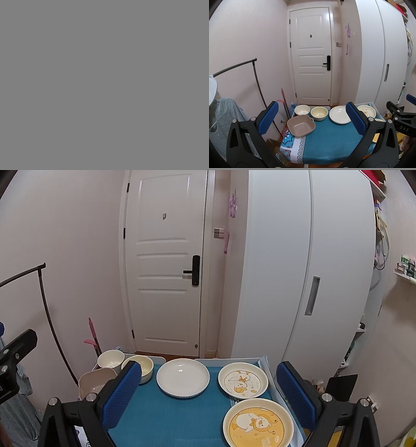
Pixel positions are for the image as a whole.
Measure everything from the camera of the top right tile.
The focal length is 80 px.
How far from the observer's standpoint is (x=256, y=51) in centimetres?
63.1

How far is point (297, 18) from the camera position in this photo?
41.84 inches

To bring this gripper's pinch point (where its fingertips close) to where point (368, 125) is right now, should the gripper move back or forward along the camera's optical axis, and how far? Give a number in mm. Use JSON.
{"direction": "back", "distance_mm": 75}

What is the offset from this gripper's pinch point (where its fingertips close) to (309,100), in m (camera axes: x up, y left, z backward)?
(-0.371, 0.065, -1.477)

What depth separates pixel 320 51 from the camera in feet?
4.050

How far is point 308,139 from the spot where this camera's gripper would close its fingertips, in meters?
0.395

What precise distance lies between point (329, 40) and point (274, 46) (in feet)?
2.832

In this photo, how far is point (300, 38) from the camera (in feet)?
3.916

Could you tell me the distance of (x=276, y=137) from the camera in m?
0.925

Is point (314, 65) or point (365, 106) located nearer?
point (365, 106)

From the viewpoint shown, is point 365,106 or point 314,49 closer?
point 365,106

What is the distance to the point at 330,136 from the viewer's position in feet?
1.280

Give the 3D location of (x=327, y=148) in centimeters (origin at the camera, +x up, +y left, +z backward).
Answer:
(-36.6, -8.4, -30.9)

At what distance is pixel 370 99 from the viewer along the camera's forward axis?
674 mm

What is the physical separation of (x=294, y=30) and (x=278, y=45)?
1.431 ft

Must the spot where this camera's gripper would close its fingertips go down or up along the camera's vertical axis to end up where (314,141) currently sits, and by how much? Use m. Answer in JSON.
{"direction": "down", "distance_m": 0.313}

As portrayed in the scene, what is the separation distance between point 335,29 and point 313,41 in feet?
1.441

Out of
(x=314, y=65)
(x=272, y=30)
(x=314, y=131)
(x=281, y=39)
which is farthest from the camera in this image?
(x=314, y=65)

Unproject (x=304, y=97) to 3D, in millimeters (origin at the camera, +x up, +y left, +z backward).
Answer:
(-316, 164, -1585)

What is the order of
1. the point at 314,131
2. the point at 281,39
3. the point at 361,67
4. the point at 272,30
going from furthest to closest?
the point at 281,39
the point at 272,30
the point at 361,67
the point at 314,131

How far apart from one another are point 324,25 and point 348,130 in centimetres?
142.4

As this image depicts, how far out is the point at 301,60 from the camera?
4.360 feet

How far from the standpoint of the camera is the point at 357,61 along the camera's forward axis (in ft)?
2.148

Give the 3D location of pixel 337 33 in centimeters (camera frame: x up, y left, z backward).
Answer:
(79.8, -41.7, -108.6)

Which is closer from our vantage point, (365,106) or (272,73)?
(365,106)

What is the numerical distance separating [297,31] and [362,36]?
1.068m

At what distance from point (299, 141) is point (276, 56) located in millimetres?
1027
